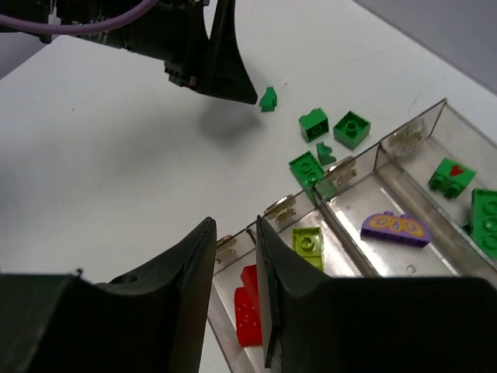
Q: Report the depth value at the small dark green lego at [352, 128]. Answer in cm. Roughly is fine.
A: Its depth is about 38 cm.
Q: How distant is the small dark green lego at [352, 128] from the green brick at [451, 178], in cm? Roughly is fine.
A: I'd say 12 cm.
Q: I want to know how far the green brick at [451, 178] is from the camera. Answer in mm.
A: About 301 mm from the camera.
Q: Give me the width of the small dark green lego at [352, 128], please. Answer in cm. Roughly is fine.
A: Probably around 4 cm.
